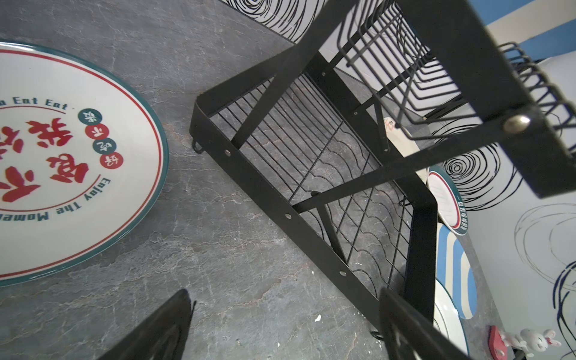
Tell me the gap between the fingertips and the red-lettered plate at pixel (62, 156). Give it in m. Distance is 0.240 m.
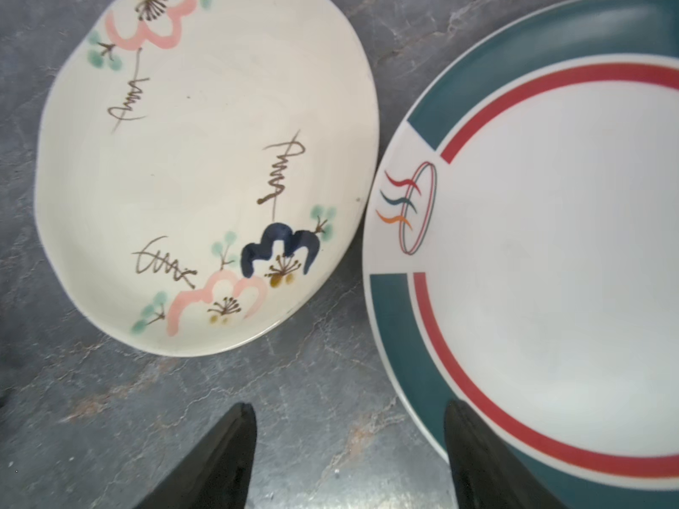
Tell me the gap between the fingertips and the teal-rimmed plate at pixel (589, 264). Give it in m. Distance is 0.121 m.
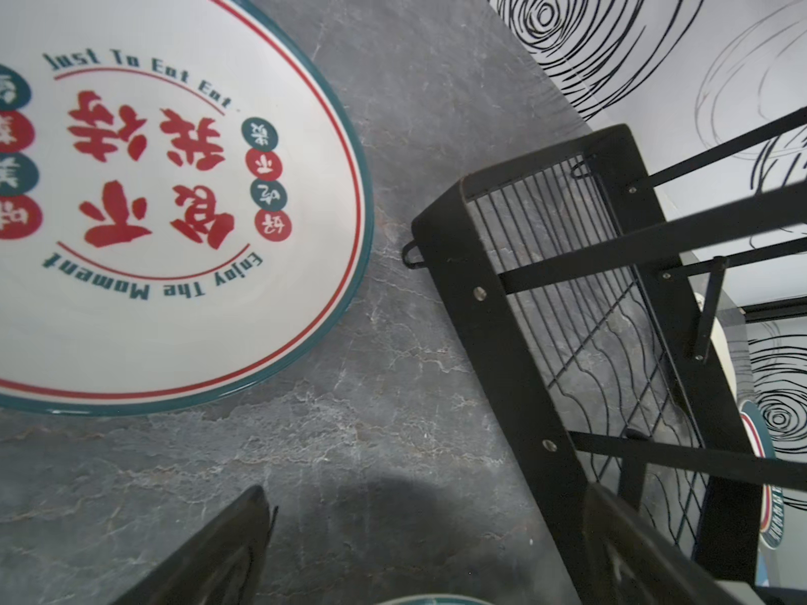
Tell me the gap between the fingertips and the red-lettered plate at pixel (132, 208). Give it in m. Distance is 0.170 m.
